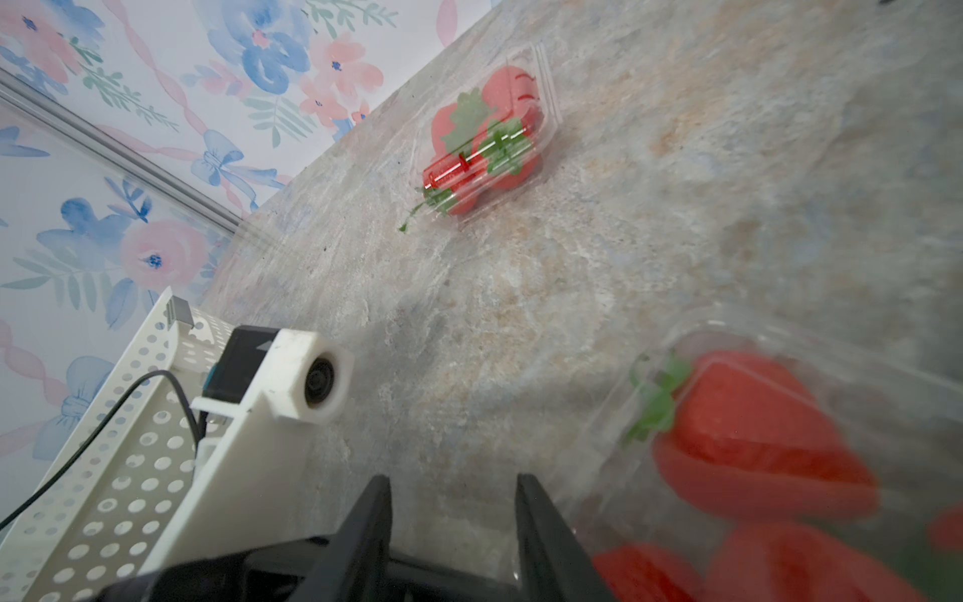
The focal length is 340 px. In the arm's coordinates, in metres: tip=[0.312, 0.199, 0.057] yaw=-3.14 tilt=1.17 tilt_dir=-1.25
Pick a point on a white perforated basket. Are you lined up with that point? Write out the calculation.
White perforated basket: pixel (82, 540)
Going straight down, the gripper lands at: (539, 509)
Gap right in the picture ≈ -0.269 m
Gap up in the picture ≈ -0.012 m
Picture right, in the arm's axes = (cos(yaw), sin(yaw)) = (cos(-3.14), sin(-3.14)) = (-1.000, -0.002)
Picture up, in the arm's axes = (-sin(yaw), cos(yaw)) = (0.002, -1.000)
Move = gap right × picture right + gap up × picture up = -0.269 × (-1.000, -0.002) + (-0.012) × (0.002, -1.000) = (0.269, 0.013) m
Target = tip + move = (0.312, 0.199) + (0.269, 0.013) = (0.581, 0.212) m
Length of the move = √(0.269² + 0.013²) = 0.269 m
Lined up (within 0.02 m)? 0.269 ≥ 0.02, so no
